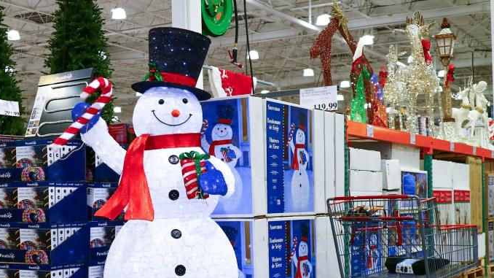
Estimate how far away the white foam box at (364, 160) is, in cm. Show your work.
Endpoints: (349, 158), (381, 160)
Real span ≈ 29.7 cm
Span in the image = √((381 - 349)² + (160 - 158)²) = 32 px
Focal length ≈ 720 px
Distance = focal length × real span / span in the image = 720 × 29.7 / 32 = 668.2 cm
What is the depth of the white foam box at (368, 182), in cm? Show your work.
Endpoints: (349, 182), (382, 182)
Real span ≈ 30.7 cm
Span in the image = 382 - 349 = 33 px
Distance = focal length × real span / span in the image = 720 × 30.7 / 33 = 669.8 cm
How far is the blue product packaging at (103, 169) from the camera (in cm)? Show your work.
Endpoints: (89, 153), (118, 180)
Real span ≈ 27.6 cm
Span in the image = √((118 - 89)² + (180 - 153)²) = 40 px
Distance = focal length × real span / span in the image = 720 × 27.6 / 40 = 496.8 cm
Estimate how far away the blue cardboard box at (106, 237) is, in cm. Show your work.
Endpoints: (102, 220), (102, 261)
Real span ≈ 27.6 cm
Span in the image = 261 - 220 = 41 px
Distance = focal length × real span / span in the image = 720 × 27.6 / 41 = 484.7 cm
